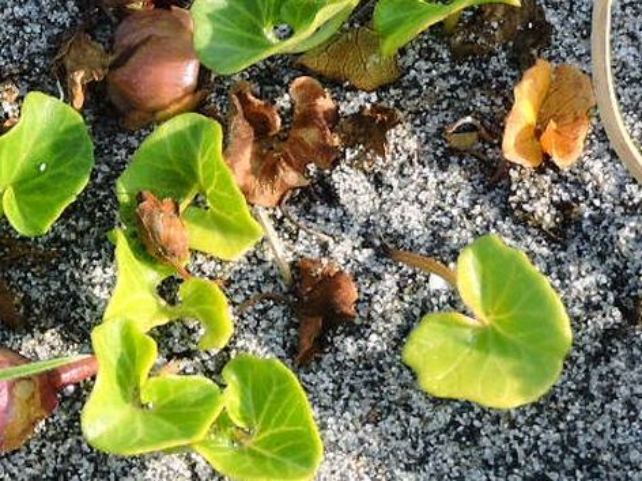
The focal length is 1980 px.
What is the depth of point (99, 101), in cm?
28.4
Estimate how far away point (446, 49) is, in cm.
28.3
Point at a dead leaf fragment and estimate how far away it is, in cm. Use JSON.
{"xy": [274, 151], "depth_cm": 27.8}
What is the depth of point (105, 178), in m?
0.28
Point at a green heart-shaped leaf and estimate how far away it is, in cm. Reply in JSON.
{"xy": [494, 333], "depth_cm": 26.0}
